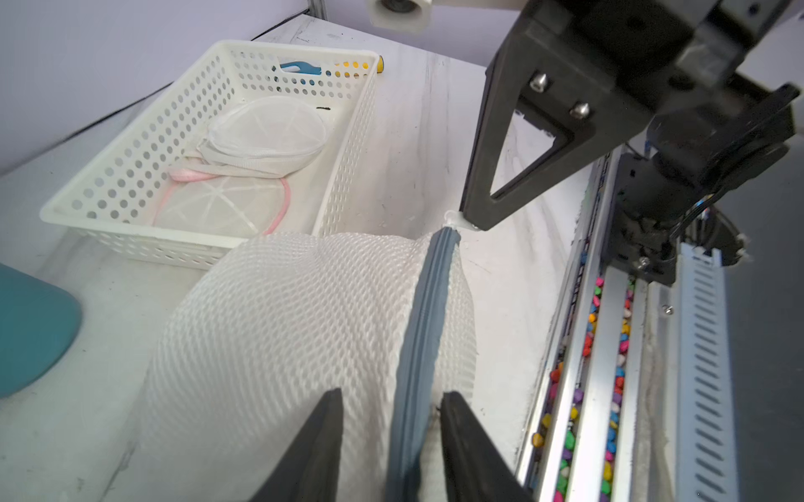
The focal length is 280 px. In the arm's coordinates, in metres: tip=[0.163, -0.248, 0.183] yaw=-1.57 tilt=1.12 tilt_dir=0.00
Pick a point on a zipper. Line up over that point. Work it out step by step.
Zipper: at (425, 325)
Going straight down, the gripper lands at: (395, 406)
Error right in the picture ≈ 0.010 m
Error up in the picture ≈ 0.022 m
Picture right, in the arm's axes = (cos(yaw), sin(yaw)) = (cos(-1.57), sin(-1.57)) = (0.001, -1.000)
Picture up, in the arm's axes = (-sin(yaw), cos(yaw)) = (1.000, 0.001)
Move = error right × picture right + error up × picture up = 0.010 × (0.001, -1.000) + 0.022 × (1.000, 0.001) = (0.022, -0.010) m
Target = tip + move = (0.163, -0.248) + (0.022, -0.010) = (0.185, -0.258) m
Length of the move = √(0.022² + (-0.010)²) = 0.024 m
Lined up before the move (within 0.02 m)? 0.024 ≥ 0.02, so no
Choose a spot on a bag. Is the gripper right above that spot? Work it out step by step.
Bag: at (311, 314)
Going straight down, the gripper lands at: (395, 406)
Error right in the picture ≈ -0.036 m
Error up in the picture ≈ 0.033 m
Picture right, in the arm's axes = (cos(yaw), sin(yaw)) = (cos(-1.57), sin(-1.57)) = (0.001, -1.000)
Picture up, in the arm's axes = (-sin(yaw), cos(yaw)) = (1.000, 0.001)
Move = error right × picture right + error up × picture up = -0.036 × (0.001, -1.000) + 0.033 × (1.000, 0.001) = (0.033, 0.036) m
Target = tip + move = (0.163, -0.248) + (0.033, 0.036) = (0.196, -0.212) m
Length of the move = √(0.033² + 0.036²) = 0.049 m
Lined up (within 0.02 m)? 0.049 ≥ 0.02, so no
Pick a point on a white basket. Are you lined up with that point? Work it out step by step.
White basket: at (107, 203)
Going straight down, the gripper lands at: (395, 406)
Error right in the picture ≈ -0.308 m
Error up in the picture ≈ 0.200 m
Picture right, in the arm's axes = (cos(yaw), sin(yaw)) = (cos(-1.57), sin(-1.57)) = (0.001, -1.000)
Picture up, in the arm's axes = (-sin(yaw), cos(yaw)) = (1.000, 0.001)
Move = error right × picture right + error up × picture up = -0.308 × (0.001, -1.000) + 0.200 × (1.000, 0.001) = (0.200, 0.308) m
Target = tip + move = (0.163, -0.248) + (0.200, 0.308) = (0.363, 0.060) m
Length of the move = √(0.200² + 0.308²) = 0.367 m
Lined up (within 0.02 m)? 0.367 ≥ 0.02, so no
